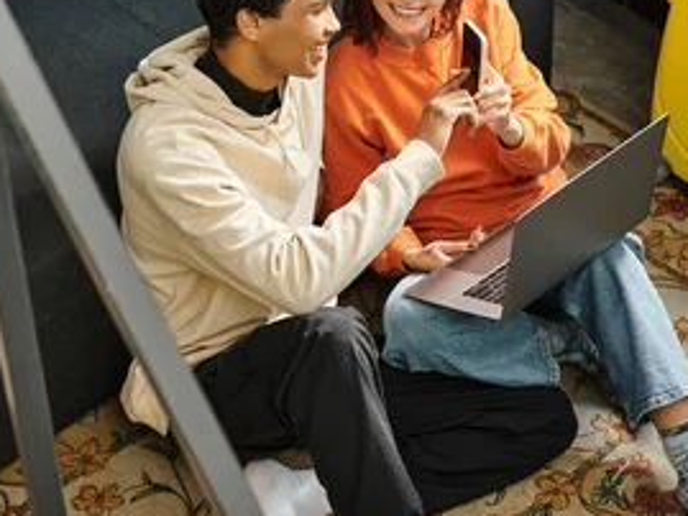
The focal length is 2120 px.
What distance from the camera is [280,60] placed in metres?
3.31

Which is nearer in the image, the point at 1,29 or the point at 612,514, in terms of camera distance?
the point at 1,29

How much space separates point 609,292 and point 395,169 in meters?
0.46

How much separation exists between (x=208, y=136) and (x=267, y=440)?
1.70ft

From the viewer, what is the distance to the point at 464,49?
11.6ft

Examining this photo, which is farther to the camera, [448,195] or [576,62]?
[576,62]

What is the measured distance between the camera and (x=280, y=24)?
10.7ft

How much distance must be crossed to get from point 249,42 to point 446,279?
0.53m

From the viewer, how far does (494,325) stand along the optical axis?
11.8ft

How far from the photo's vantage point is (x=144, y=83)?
3.38 metres

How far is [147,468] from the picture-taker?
12.3 ft

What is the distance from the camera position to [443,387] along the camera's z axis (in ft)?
11.8

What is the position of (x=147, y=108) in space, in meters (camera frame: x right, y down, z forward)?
(-0.31, -0.24, 3.32)

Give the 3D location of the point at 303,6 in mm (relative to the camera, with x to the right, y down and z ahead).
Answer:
(-63, -386, 3247)

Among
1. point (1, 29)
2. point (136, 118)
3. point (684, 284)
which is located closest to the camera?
point (1, 29)

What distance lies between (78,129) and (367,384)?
29.1 inches

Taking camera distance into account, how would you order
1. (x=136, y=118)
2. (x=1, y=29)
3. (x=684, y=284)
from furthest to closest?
(x=684, y=284), (x=136, y=118), (x=1, y=29)

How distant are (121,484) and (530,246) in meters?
0.89

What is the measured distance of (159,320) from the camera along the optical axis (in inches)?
64.2

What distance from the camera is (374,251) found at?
11.1 feet

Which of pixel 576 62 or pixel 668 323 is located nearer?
pixel 668 323

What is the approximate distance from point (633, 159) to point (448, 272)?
1.16 ft

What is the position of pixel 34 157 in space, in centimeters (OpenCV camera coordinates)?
(-23, -8, 159)
